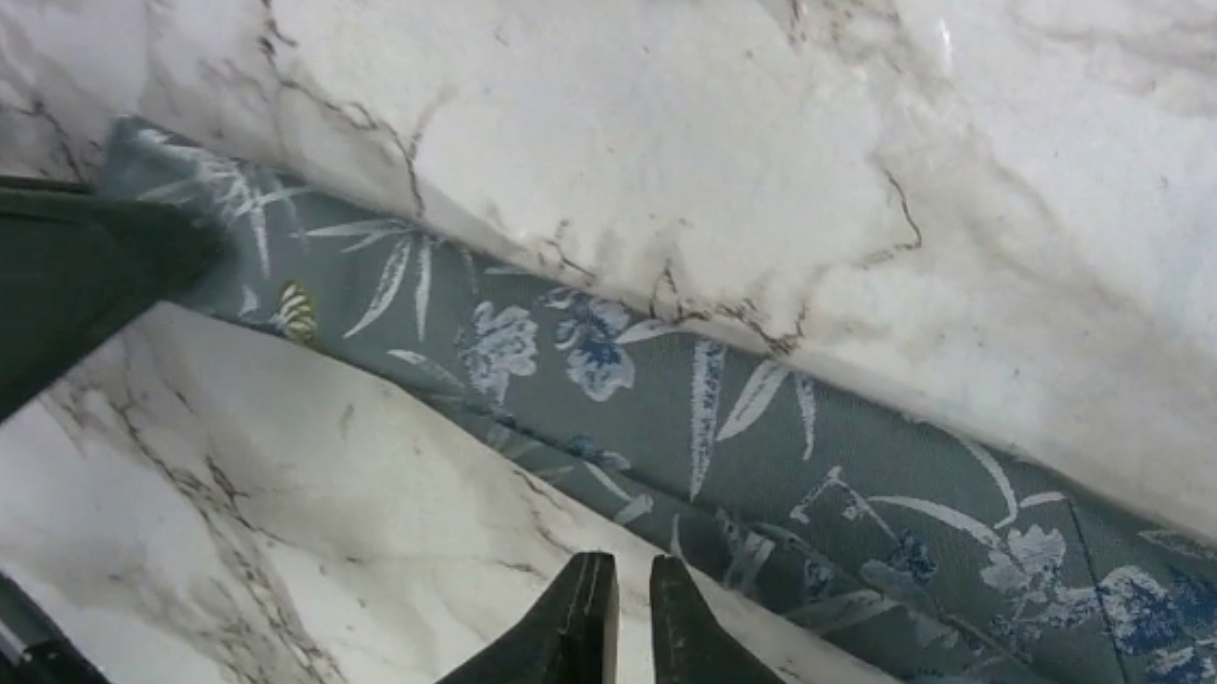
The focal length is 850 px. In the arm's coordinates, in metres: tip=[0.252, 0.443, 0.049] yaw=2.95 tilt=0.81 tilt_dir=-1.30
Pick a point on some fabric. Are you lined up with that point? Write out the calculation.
Fabric: at (969, 572)
Spot straight below the gripper: (677, 548)
Offset right in the picture ≈ 0.055 m
Offset up in the picture ≈ 0.001 m
Picture right, in the arm's axes = (cos(yaw), sin(yaw)) = (cos(2.95), sin(2.95)) = (-0.982, 0.190)
Picture up, in the arm's axes = (-sin(yaw), cos(yaw)) = (-0.190, -0.982)
Move = offset right × picture right + offset up × picture up = 0.055 × (-0.982, 0.190) + 0.001 × (-0.190, -0.982) = (-0.054, 0.009) m
New position = tip + move = (0.252, 0.443) + (-0.054, 0.009) = (0.198, 0.452) m
Distance to move = √((-0.054)² + 0.009²) = 0.055 m
Lined up (within 0.02 m)? 0.055 ≥ 0.02, so no
